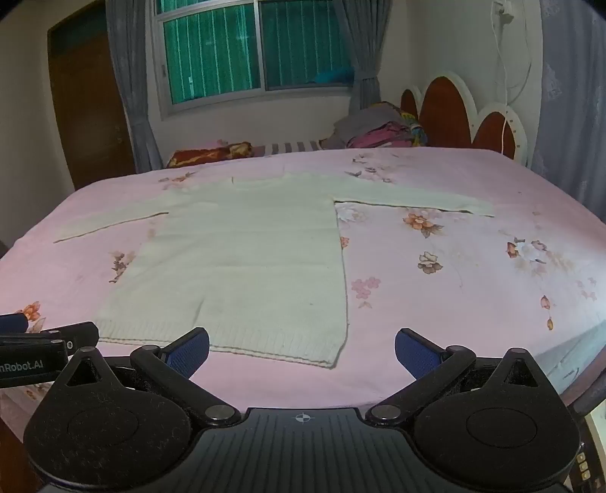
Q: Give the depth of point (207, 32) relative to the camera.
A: 1.60 m.
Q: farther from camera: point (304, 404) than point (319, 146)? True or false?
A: False.
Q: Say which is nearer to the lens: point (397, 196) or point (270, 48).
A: Point (397, 196).
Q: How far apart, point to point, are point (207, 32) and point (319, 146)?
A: 1.38 m.
